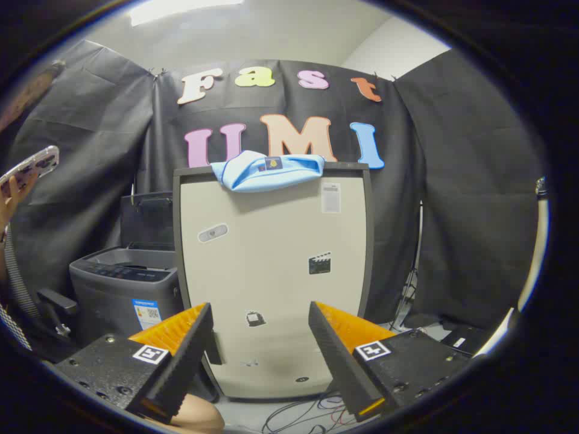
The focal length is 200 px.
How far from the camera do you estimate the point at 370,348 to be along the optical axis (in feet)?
0.224

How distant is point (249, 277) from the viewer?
32.9 centimetres

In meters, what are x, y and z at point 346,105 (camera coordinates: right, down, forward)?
(0.331, -0.693, 0.880)

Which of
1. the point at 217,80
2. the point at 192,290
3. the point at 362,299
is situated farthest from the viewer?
the point at 217,80

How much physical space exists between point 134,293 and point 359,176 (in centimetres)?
53.3

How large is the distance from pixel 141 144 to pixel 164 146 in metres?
0.133

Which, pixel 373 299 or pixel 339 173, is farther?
pixel 373 299

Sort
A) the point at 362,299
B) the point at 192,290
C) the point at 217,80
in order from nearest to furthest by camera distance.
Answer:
the point at 192,290, the point at 362,299, the point at 217,80

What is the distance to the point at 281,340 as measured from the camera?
33.2 centimetres

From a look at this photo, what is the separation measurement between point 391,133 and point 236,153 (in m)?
0.843

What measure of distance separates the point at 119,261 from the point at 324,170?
2.472 ft

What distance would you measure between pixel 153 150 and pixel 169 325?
100.6 centimetres

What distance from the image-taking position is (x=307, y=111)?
84.7 centimetres

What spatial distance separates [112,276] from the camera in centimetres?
28.7

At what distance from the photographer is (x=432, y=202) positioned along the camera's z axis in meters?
0.896

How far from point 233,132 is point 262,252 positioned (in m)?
0.724

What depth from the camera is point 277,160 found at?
0.311 m

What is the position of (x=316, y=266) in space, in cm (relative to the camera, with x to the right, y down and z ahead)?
(5.1, 10.4, 35.2)

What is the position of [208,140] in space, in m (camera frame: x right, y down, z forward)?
(-0.364, -0.420, 0.806)

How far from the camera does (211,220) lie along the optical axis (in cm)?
31.9

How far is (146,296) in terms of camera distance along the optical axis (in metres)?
0.285

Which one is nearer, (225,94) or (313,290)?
(313,290)

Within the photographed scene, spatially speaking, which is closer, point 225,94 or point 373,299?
point 225,94
